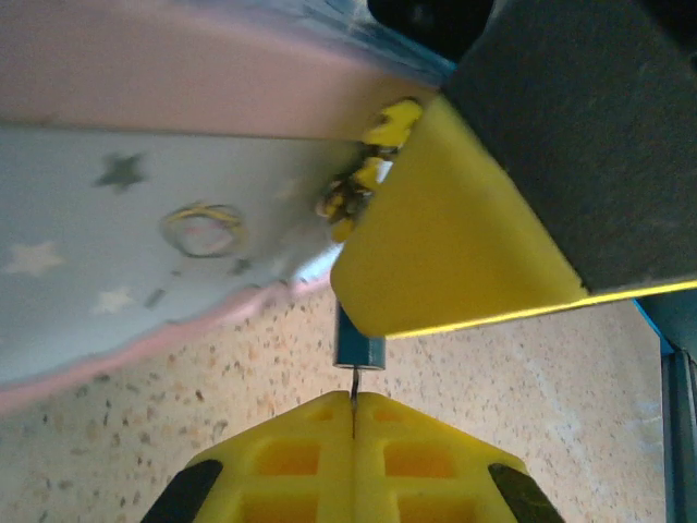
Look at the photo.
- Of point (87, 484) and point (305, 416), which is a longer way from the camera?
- Point (87, 484).
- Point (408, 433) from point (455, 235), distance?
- 0.035 m.
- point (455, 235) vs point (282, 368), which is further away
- Point (282, 368).
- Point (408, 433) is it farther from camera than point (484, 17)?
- No.
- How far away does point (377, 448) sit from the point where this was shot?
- 0.068 m.
